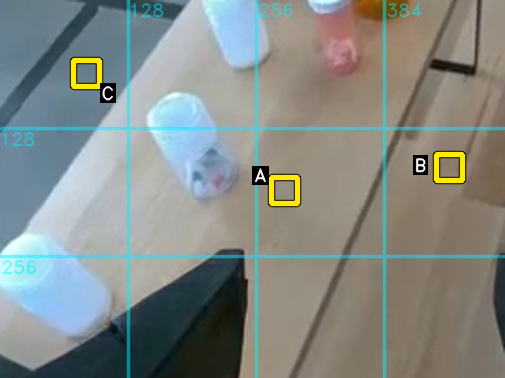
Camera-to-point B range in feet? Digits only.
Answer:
1.7
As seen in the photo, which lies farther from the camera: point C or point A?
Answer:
point C
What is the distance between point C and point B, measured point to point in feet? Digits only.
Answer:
5.5
